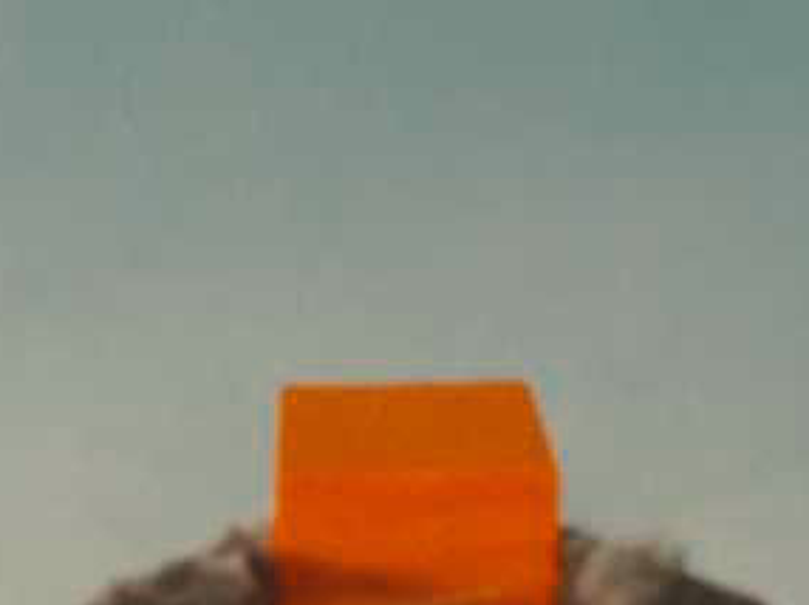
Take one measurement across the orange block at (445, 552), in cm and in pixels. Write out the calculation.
Physical size: about 2.2 cm
Endpoints: (275, 556), (555, 551)
Size in the image = sqrt((555 - 275)^2 + (556 - 551)^2) = 280 px
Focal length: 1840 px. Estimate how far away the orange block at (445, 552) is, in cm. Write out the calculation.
Depth = focal length * physical size / size in the image = 1840 * 2.2 / 280 = 14.5 cm
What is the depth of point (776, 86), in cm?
29.7
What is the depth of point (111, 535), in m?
0.324
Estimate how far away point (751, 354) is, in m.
0.313
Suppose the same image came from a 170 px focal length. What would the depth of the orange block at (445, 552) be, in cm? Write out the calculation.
Depth = focal length * physical size / size in the image = 170 * 2.2 / 280 = 1.3 cm
